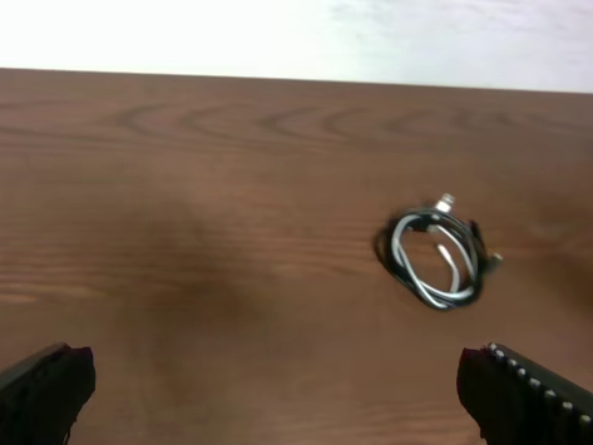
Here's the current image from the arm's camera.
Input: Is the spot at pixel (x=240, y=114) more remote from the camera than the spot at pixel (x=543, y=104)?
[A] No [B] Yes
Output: A
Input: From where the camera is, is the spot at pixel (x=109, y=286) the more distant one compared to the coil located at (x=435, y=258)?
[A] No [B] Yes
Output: A
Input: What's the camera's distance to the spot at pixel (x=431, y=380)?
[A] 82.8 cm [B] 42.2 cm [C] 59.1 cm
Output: B
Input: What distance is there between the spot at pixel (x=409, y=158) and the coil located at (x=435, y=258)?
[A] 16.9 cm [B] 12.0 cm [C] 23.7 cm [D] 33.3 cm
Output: A
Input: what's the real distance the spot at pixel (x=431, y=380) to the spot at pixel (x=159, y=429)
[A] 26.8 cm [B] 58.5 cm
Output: A
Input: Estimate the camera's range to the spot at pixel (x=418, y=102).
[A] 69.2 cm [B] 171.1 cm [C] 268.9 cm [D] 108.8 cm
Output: A
